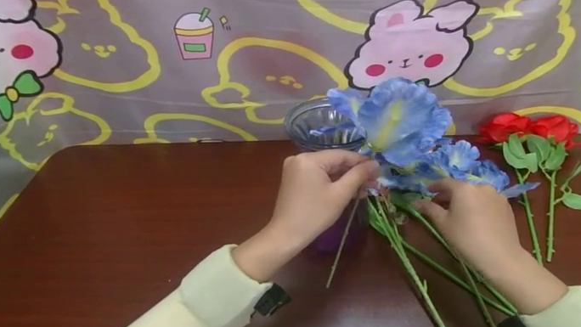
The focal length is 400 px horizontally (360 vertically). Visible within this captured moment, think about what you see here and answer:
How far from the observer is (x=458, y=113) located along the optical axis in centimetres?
69.4

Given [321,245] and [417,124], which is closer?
[417,124]

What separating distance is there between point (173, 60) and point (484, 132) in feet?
1.753

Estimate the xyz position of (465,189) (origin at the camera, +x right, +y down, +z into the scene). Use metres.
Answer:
(0.181, 0.030, 0.405)

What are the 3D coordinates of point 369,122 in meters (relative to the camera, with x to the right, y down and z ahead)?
(0.071, -0.041, 0.355)

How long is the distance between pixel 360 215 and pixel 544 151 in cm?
33.4

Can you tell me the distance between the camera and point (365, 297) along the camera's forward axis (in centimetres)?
49.8

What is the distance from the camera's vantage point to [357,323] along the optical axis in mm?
468

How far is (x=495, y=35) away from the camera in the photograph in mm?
580

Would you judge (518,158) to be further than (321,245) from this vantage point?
Yes

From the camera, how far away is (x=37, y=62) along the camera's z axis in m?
0.644

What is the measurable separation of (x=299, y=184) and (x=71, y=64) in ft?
1.646

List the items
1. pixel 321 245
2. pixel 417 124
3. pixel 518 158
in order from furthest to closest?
pixel 518 158, pixel 321 245, pixel 417 124

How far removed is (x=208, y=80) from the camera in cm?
63.6

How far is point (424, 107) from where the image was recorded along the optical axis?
340 mm

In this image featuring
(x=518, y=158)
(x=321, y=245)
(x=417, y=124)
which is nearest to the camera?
(x=417, y=124)

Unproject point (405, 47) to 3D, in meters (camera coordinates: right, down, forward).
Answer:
(0.170, -0.191, 0.583)

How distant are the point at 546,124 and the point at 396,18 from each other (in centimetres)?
34.3

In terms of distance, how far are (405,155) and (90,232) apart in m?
0.472

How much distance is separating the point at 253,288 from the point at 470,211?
8.83 inches

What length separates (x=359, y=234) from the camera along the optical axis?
0.579m

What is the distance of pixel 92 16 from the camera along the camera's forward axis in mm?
572
